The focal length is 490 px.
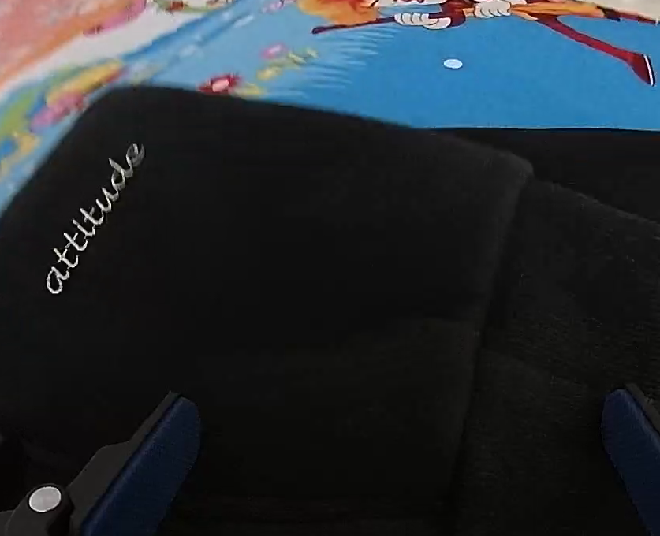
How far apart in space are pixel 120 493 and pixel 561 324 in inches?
4.26

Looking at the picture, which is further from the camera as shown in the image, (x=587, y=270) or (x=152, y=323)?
(x=152, y=323)

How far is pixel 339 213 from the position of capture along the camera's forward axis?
0.470 ft

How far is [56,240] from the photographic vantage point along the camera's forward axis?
0.533ft

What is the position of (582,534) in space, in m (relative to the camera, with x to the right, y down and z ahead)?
(0.054, 0.061, 0.086)

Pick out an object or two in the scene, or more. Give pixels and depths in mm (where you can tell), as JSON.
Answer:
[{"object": "pink floral quilt", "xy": [5, 30]}, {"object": "pants", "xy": [320, 290], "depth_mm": 134}]

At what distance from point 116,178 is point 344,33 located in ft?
0.787

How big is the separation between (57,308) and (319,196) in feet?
0.322

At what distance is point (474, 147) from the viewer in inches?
5.72

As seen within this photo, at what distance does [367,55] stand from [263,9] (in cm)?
19.4

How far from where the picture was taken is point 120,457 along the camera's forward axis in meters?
0.083

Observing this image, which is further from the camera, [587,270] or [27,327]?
[27,327]

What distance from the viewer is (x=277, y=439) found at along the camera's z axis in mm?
113

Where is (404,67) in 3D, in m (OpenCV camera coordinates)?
(0.044, -0.128, 0.288)

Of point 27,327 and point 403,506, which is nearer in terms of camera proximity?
point 403,506

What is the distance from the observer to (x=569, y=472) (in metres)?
0.094

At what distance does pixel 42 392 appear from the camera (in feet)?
0.434

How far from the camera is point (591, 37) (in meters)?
0.294
